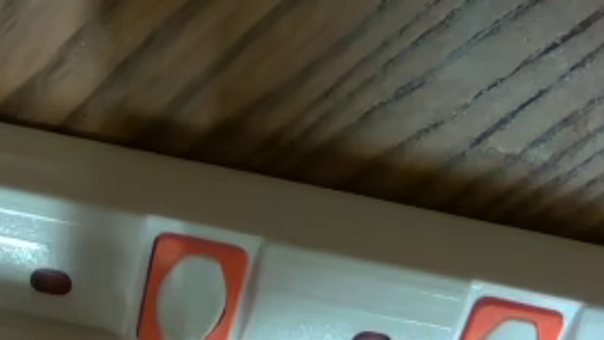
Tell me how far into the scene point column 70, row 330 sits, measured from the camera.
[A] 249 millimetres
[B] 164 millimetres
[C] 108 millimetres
[C] 108 millimetres
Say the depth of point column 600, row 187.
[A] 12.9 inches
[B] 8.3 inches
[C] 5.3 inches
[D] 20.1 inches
[C] 5.3 inches
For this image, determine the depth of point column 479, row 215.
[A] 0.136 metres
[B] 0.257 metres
[A] 0.136 metres
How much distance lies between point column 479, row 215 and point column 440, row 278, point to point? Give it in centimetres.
2.3 centimetres.
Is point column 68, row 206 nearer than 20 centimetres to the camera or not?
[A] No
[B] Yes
[B] Yes
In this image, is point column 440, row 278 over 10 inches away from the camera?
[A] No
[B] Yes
[A] No
